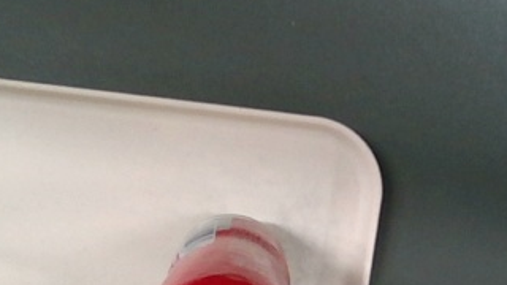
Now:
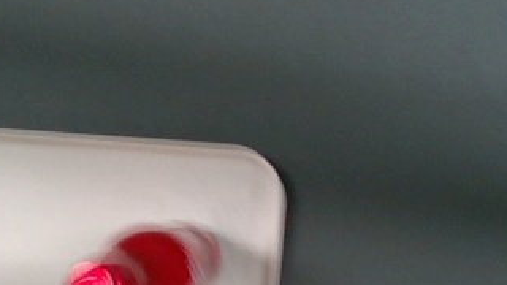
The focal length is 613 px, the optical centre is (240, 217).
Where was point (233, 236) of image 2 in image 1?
[306, 239]
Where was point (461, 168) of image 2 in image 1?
out of view
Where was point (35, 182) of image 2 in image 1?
[36, 152]
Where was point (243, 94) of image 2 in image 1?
[330, 41]
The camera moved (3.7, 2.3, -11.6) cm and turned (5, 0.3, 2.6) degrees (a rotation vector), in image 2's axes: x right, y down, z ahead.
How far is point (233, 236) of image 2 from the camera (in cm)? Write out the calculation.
In image 1: (306, 239)
Lens distortion: small
With the camera's turn undone = (306, 239) rotated by (-5, -0.3, -2.6) degrees = (305, 290)
Disparity in x = 305 - 233 = 72 px
Pixels from centre = 305 - 240 = 65 px
Depth = (focal length * move right - pixels from centre * move ahead) / disparity = (613 * 3.7 - 65 * (-11.6)) / 72 = (2268.1 - (-754)) / 72 = 3022.1 / 72 = 42.0 cm
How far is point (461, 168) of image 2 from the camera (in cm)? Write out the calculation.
In image 1: out of view, so can't triangulate
Estimated depth ~ 41.1 cm
